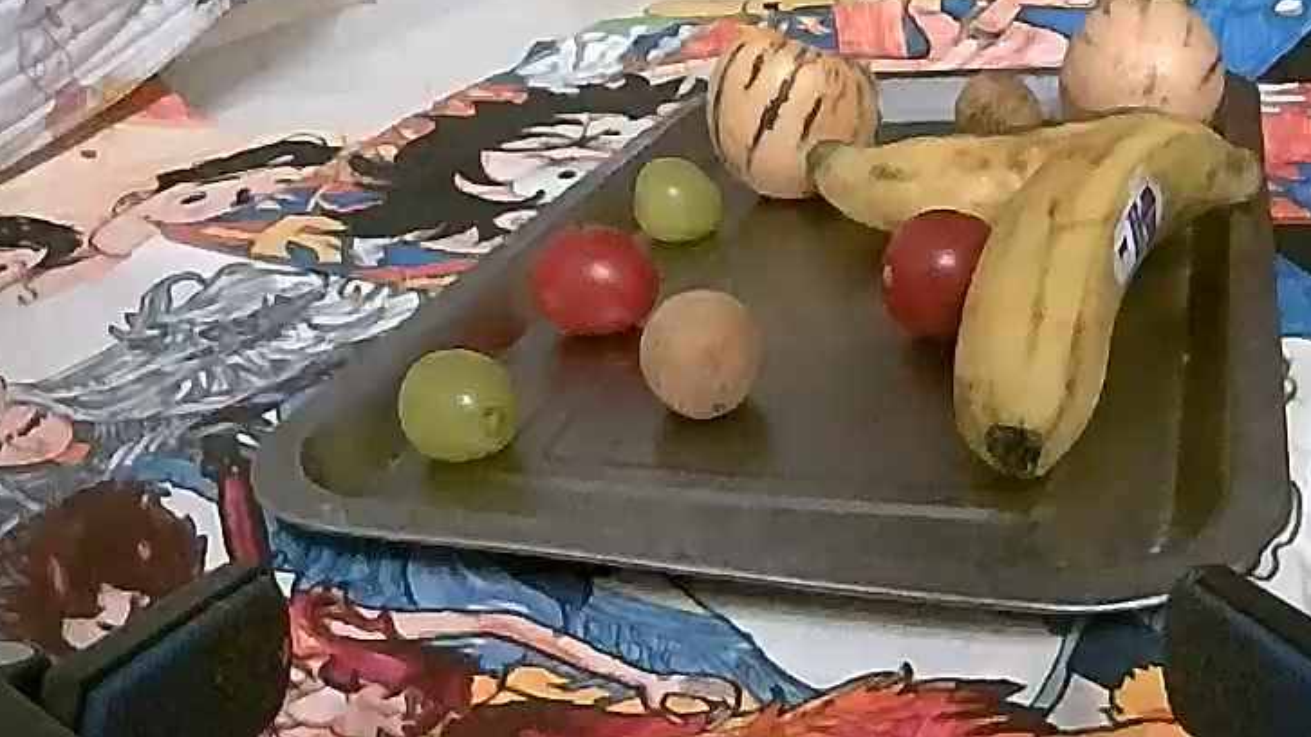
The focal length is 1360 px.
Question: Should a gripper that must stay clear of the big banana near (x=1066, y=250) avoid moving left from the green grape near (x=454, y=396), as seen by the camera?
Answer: no

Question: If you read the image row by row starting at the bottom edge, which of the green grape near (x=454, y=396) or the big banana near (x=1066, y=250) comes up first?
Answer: the green grape

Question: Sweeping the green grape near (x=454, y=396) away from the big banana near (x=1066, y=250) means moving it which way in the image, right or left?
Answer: left

